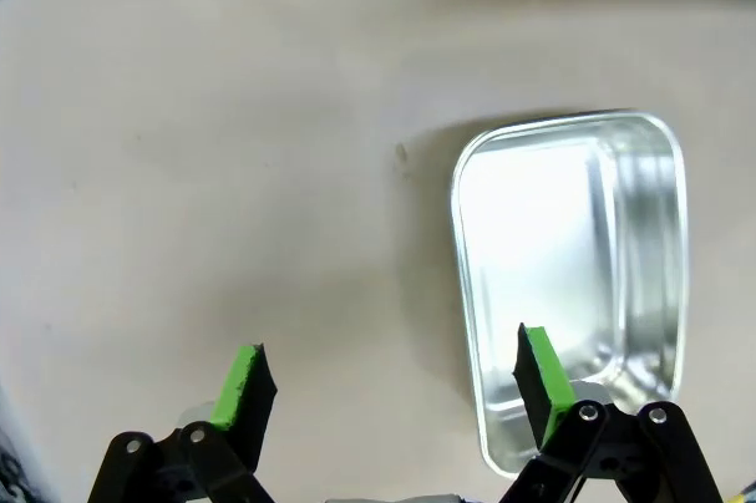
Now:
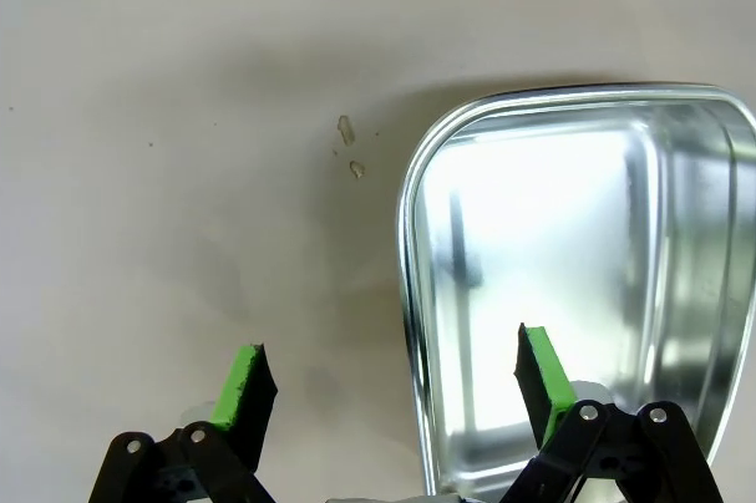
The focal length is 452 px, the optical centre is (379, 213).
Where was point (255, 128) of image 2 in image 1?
[341, 154]
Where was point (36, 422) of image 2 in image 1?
[133, 404]
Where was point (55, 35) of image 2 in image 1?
[176, 84]
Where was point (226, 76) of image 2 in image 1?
[318, 118]
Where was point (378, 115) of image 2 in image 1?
[422, 143]
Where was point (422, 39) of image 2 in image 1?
[448, 91]
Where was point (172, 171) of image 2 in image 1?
[280, 184]
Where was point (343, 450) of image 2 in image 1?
[402, 392]
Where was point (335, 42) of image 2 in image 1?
[392, 95]
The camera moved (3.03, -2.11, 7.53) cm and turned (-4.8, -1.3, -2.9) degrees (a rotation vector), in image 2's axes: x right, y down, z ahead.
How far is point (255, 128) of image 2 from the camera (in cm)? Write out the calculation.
Same point in image 1: (341, 154)
Lens distortion: small
Corrected for the turn = (341, 154) rotated by (4.8, 1.3, 2.9) degrees = (355, 113)
Disparity in x = 355 - 255 = 100 px
Pixels from centre = 355 - 379 = -24 px
Depth = (focal length * move right - pixels from centre * move ahead) / disparity = (452 * 3.03 - (-24) * 7.53) / 100 = (1369.56 - (-180.72)) / 100 = 1550.28 / 100 = 15.5 cm
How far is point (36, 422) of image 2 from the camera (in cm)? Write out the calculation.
Same point in image 1: (133, 404)
Lens distortion: too large to triangulate
Depth by eye ~ 17.2 cm
